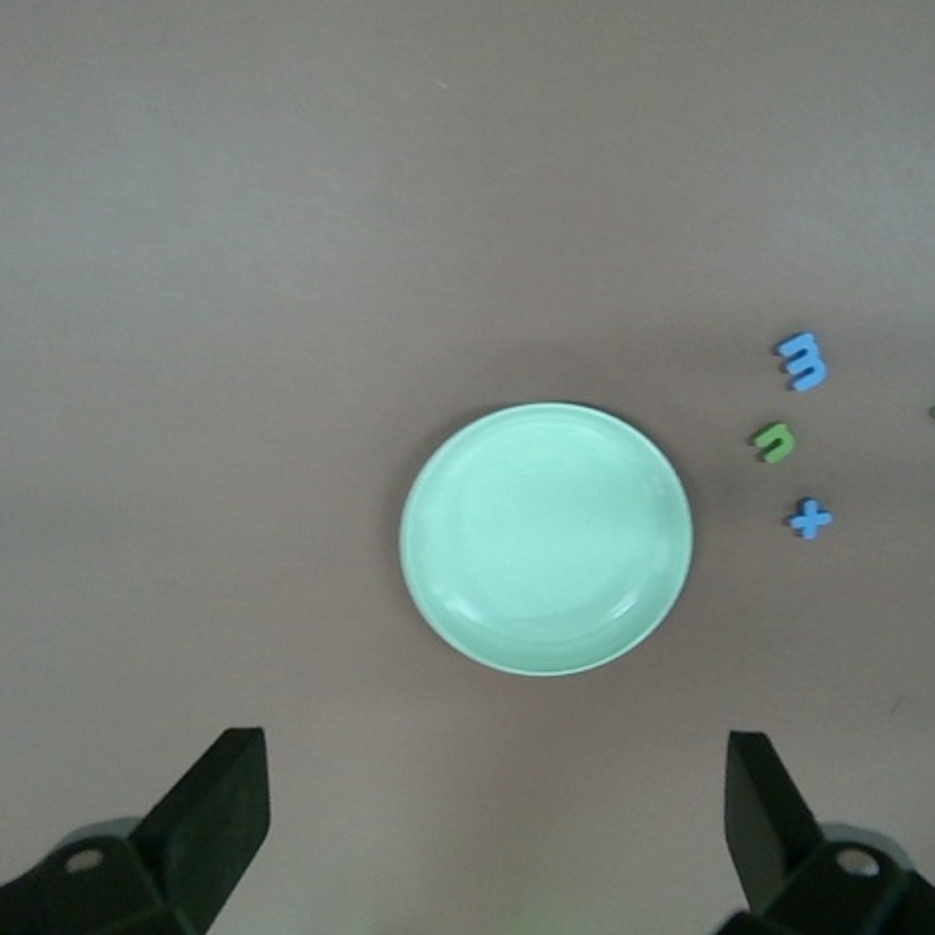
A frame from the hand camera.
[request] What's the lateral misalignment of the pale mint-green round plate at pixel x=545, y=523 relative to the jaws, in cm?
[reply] right by 1.0 centimeters
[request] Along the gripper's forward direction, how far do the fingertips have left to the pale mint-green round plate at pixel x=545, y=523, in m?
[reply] about 0.397 meters
